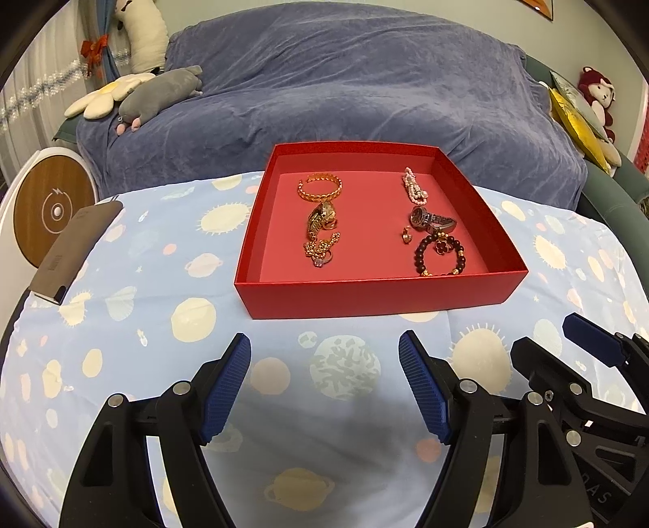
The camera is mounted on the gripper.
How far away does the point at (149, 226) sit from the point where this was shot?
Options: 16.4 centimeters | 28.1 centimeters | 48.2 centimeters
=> 28.1 centimeters
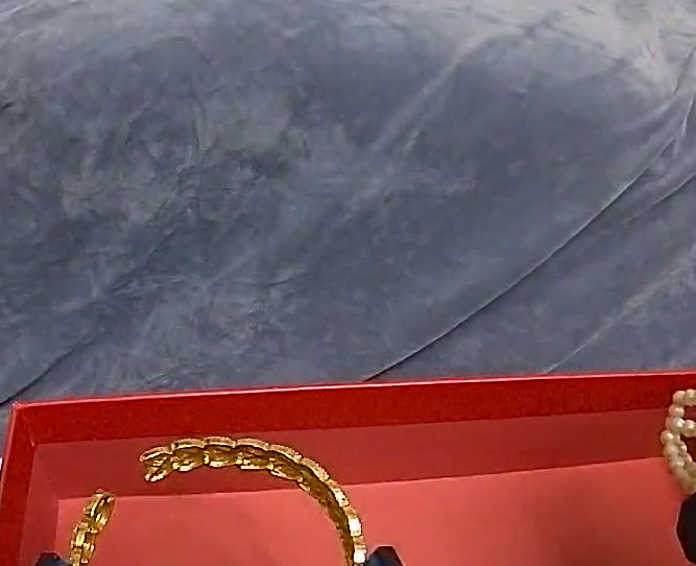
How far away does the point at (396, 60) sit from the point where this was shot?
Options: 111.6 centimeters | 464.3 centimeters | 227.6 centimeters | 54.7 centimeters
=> 54.7 centimeters
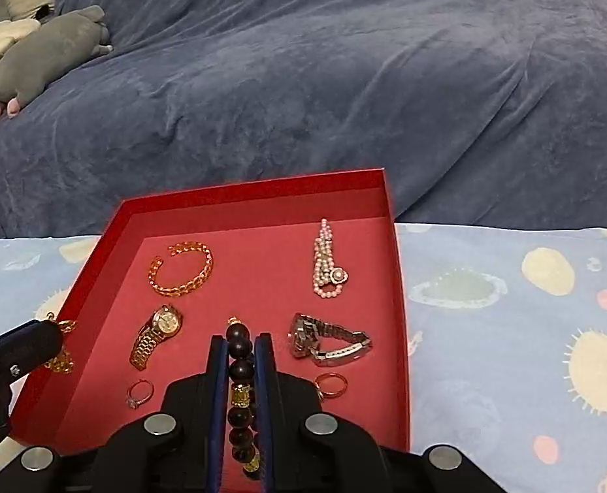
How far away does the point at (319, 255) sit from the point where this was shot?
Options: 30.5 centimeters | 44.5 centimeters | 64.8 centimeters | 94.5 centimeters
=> 30.5 centimeters
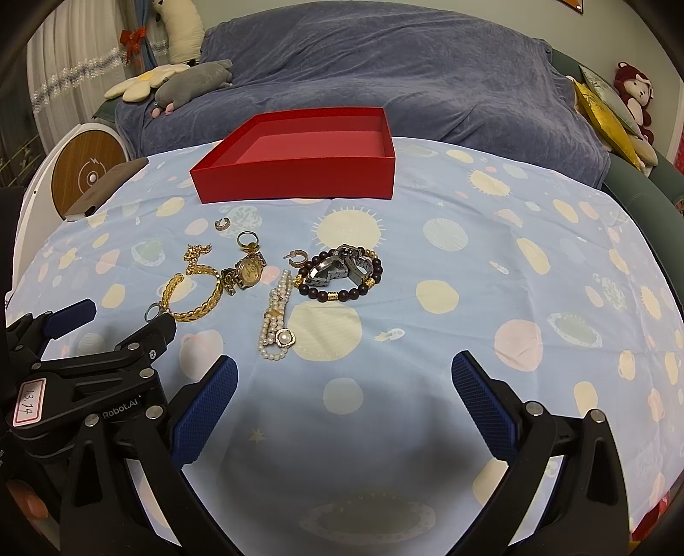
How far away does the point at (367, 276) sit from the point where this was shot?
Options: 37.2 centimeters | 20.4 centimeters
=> 20.4 centimeters
